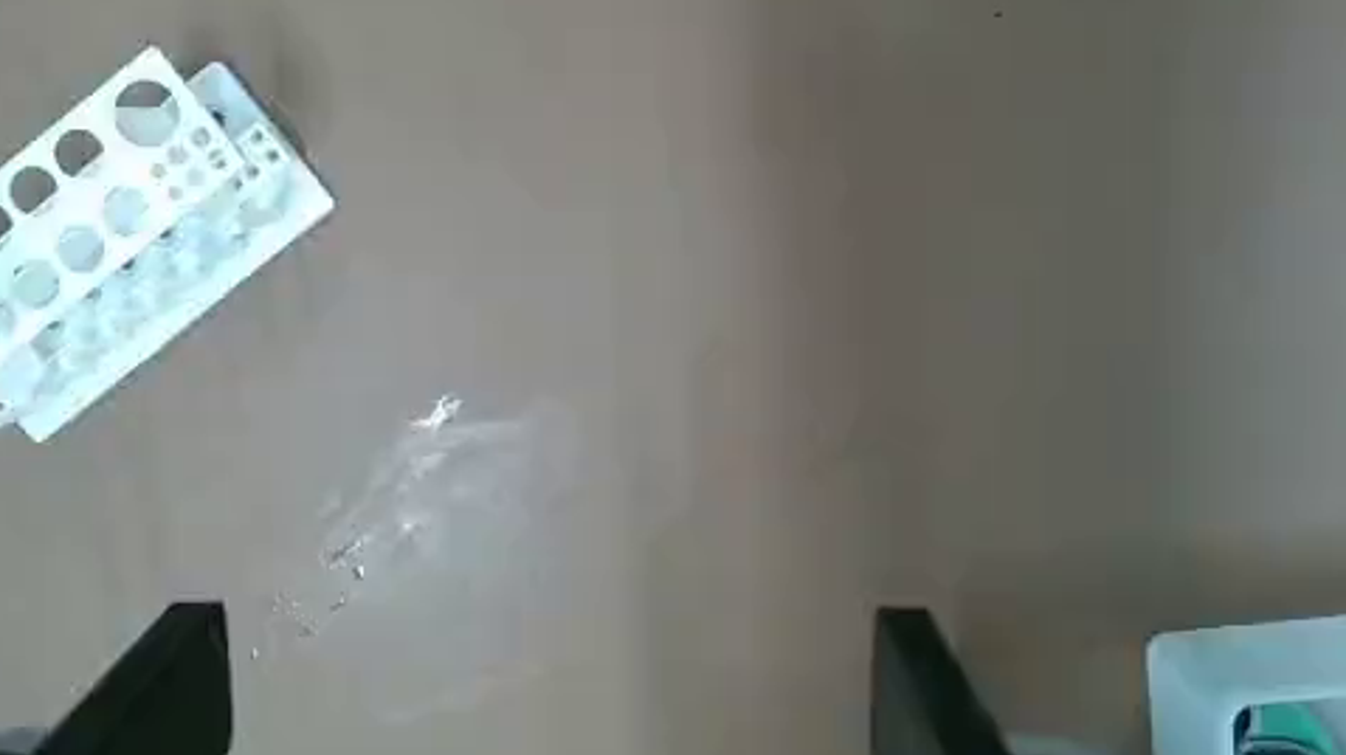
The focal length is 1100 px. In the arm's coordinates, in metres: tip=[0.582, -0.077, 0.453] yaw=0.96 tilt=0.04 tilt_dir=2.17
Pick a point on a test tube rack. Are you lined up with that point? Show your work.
Test tube rack: pixel (57, 254)
Going straight down, the gripper lands at: (602, 290)
Offset right in the image ≈ -0.251 m
Offset up in the image ≈ 0.028 m
Image right, in the arm's axes = (cos(yaw), sin(yaw)) = (cos(0.96), sin(0.96)) = (0.574, 0.819)
Image up, in the arm's axes = (-sin(yaw), cos(yaw)) = (-0.819, 0.574)
Move = offset right × image right + offset up × image up = -0.251 × (0.574, 0.819) + 0.028 × (-0.819, 0.574) = (-0.167, -0.189) m
Goal = tip + move = (0.582, -0.077) + (-0.167, -0.189) = (0.415, -0.266) m
Length of the move = √((-0.167)² + (-0.189)²) = 0.252 m
Lined up (within 0.02 m)? 0.252 ≥ 0.02, so no
